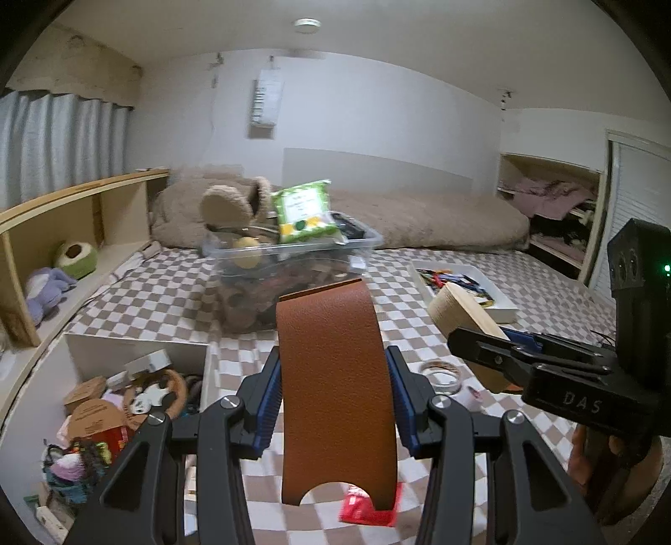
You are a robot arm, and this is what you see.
Question: Quick one: depth of the spot at 495,185?
Answer: About 143.5 centimeters.

Question: How far back from the lens is the spot at 386,435?
Answer: About 8.9 centimeters.

Question: Which one is deeper in the image, the brown leather strip or the spot at 145,401? Don't guess: give 'null' if it isn't shown.
Answer: The spot at 145,401.

